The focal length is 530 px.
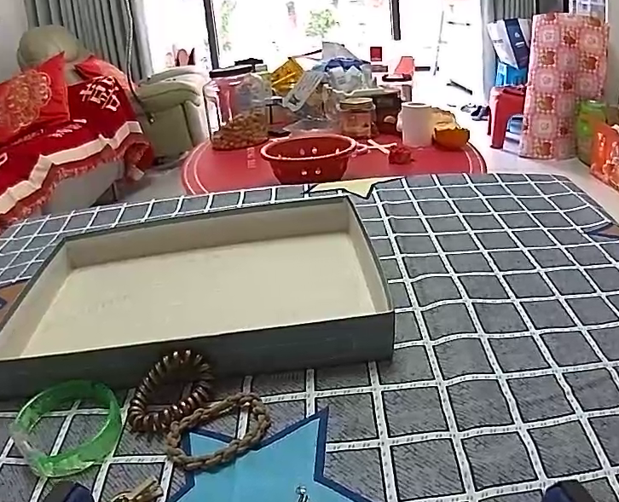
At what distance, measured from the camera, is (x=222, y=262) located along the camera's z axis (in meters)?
0.47

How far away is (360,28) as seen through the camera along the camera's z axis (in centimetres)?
447.4

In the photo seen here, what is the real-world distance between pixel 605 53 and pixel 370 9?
263.4 cm

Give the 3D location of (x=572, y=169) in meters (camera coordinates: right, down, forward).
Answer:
(1.292, -0.448, 2.361)

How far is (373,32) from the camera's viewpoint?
4488 millimetres

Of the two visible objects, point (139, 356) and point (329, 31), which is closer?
point (139, 356)

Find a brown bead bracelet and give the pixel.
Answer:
(170, 391)

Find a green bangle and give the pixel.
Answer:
(72, 417)

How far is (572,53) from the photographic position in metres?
2.27

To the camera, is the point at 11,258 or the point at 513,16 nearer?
the point at 11,258

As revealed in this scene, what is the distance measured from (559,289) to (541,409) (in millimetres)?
145

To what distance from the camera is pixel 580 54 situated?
2269 mm

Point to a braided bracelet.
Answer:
[216,429]

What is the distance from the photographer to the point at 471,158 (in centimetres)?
109.8

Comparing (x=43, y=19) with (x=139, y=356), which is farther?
(x=43, y=19)

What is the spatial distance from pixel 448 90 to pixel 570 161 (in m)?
2.14

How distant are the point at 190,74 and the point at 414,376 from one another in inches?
114.86

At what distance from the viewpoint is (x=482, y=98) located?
347.8 cm

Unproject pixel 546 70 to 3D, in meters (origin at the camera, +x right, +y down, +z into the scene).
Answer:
(1.161, -0.946, 2.338)

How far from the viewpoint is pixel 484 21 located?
10.283 feet
